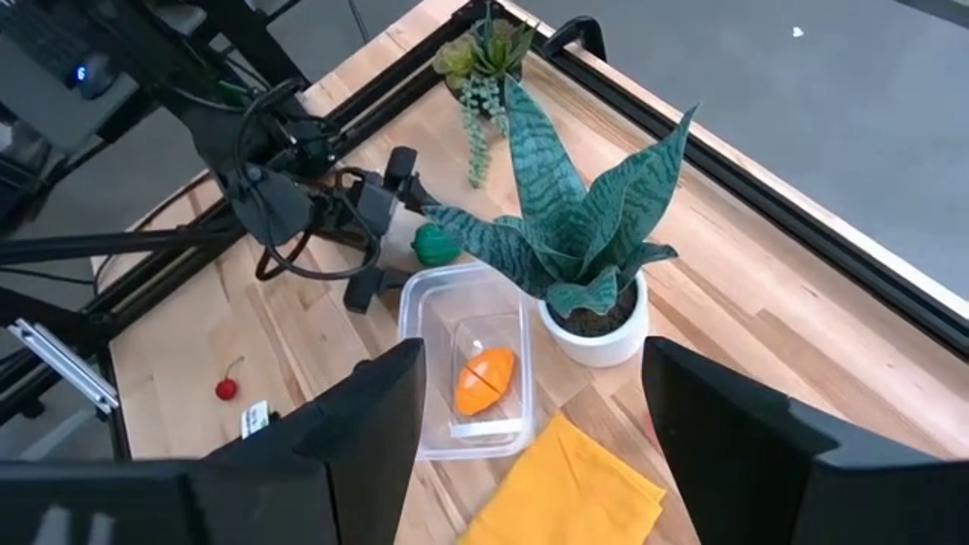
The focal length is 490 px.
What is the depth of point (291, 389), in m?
0.562
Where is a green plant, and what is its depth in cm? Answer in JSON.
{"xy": [583, 220], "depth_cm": 36.5}
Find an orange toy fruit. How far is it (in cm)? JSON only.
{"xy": [486, 373], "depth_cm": 47.2}
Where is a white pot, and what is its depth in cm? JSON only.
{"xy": [603, 350], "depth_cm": 42.2}
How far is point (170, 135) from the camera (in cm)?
246.7
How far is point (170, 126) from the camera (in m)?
2.504
